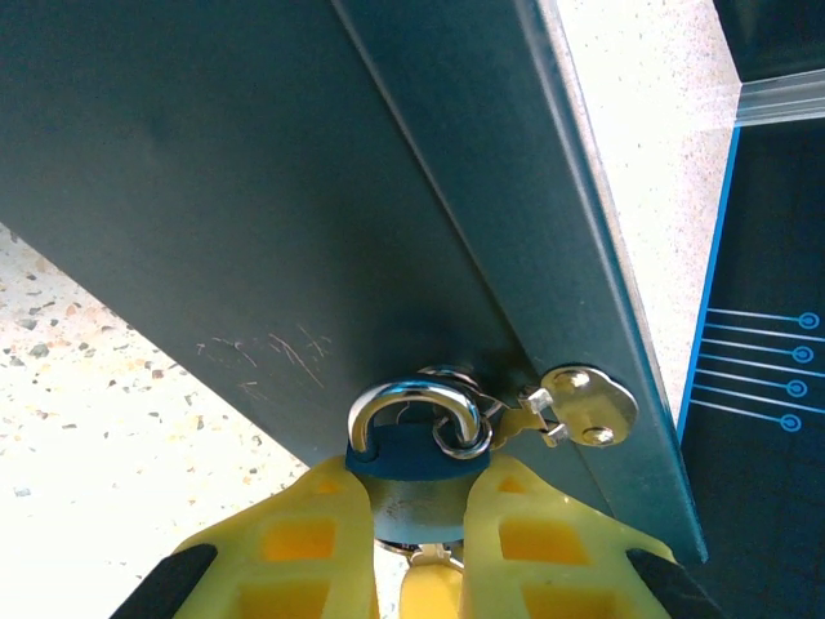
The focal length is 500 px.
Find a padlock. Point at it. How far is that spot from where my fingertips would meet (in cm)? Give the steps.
Where the fingertips would meet: at (419, 493), depth ≈ 9.3 cm
Padlock: at (419, 467), depth ≈ 8.3 cm
Ahead = object depth - fingertip depth = 8.3 - 9.3 = -1.0 cm
Right of the fingertips ≈ 0.0 cm
Down from the fingertips ≈ -0.8 cm
Distance = √(ahead² + right² + down²) = √((-1.0)² + 0.0² + (-0.8)²) = 1.3 cm
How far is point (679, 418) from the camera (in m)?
0.58
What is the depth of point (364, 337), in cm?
8.3
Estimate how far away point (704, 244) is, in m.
0.53
